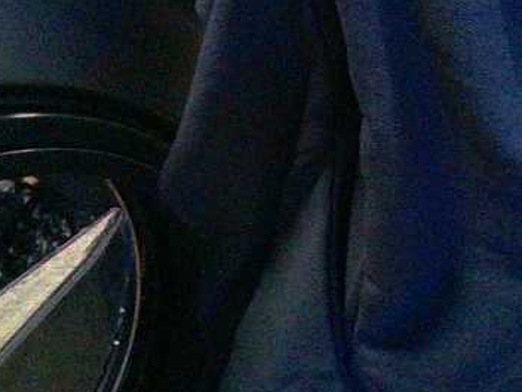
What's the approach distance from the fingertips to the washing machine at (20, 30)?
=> approx. 13.9 centimetres
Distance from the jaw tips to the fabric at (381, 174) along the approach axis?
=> approx. 4.4 centimetres
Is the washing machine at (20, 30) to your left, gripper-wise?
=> yep
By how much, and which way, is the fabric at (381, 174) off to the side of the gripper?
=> 0.8 centimetres right
